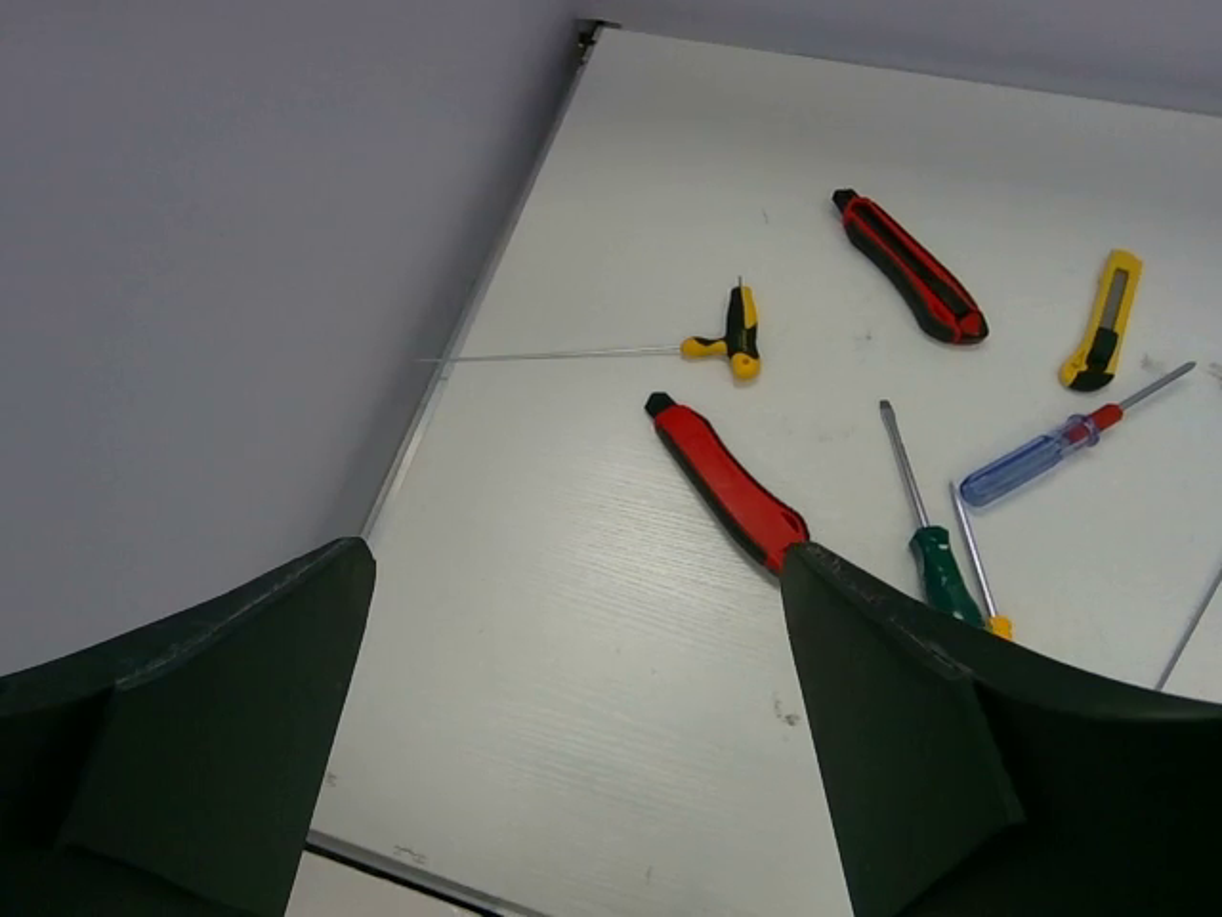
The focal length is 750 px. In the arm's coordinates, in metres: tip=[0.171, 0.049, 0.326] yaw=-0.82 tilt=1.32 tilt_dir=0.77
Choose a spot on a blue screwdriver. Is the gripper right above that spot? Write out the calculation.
Blue screwdriver: pixel (986, 486)
Where the gripper would land: (633, 729)
Error right in the picture ≈ 0.226 m
Error up in the picture ≈ 0.144 m
Picture right, in the arm's axes = (cos(yaw), sin(yaw)) = (cos(-0.82), sin(-0.82)) = (0.682, -0.731)
Picture up, in the arm's axes = (-sin(yaw), cos(yaw)) = (0.731, 0.682)
Move = error right * picture right + error up * picture up = 0.226 * (0.682, -0.731) + 0.144 * (0.731, 0.682) = (0.259, -0.067) m
Target = tip + move = (0.171, 0.049) + (0.259, -0.067) = (0.430, -0.018) m
Distance to move = sqrt(0.259^2 + (-0.067)^2) = 0.268 m
Lined up (within 0.02 m)? 0.268 >= 0.02, so no
